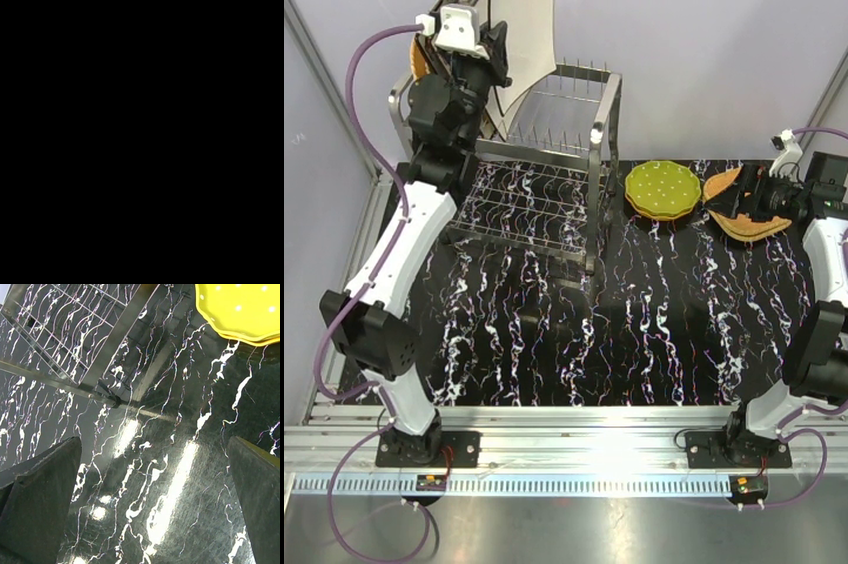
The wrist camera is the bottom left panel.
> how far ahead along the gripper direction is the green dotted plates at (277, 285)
That'd be 25.3 centimetres.
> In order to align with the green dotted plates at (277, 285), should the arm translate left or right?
Right, as far as I can tell.
